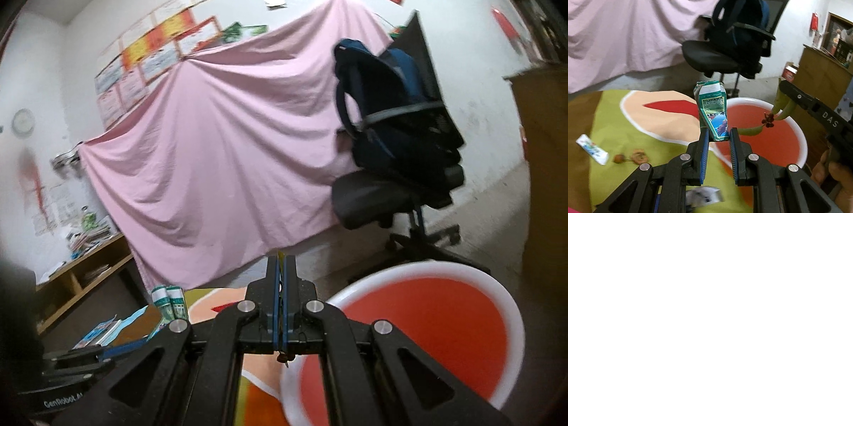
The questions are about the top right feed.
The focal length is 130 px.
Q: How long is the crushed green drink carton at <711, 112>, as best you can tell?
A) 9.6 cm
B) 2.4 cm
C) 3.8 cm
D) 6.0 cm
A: D) 6.0 cm
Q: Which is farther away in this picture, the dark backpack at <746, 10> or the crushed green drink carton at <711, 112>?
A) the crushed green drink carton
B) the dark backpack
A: B) the dark backpack
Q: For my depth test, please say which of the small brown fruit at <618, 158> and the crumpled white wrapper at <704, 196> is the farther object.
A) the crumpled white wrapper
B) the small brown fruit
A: B) the small brown fruit
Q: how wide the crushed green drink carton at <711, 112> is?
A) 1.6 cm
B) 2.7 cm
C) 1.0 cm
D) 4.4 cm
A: B) 2.7 cm
